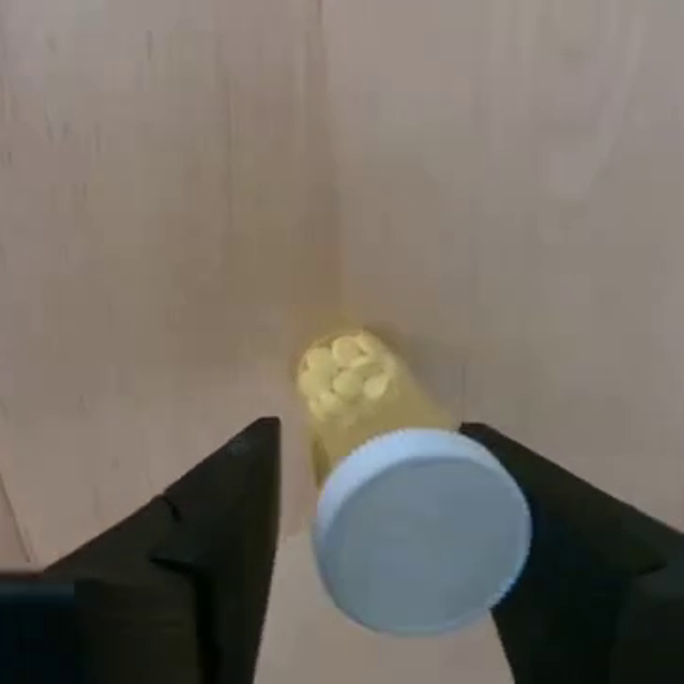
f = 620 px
**Question:** At which pixel can you see the white cap, and how far away, in centimeters?
**Answer:** (422, 529), 7.6 cm

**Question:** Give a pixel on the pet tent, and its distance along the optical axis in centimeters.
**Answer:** not in view

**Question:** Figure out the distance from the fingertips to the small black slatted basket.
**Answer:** can't see any small black slatted basket

**Question:** Locate a pill bottle and estimate the distance from the camera (centimeters).
**Answer:** (373, 411), 12.3 cm

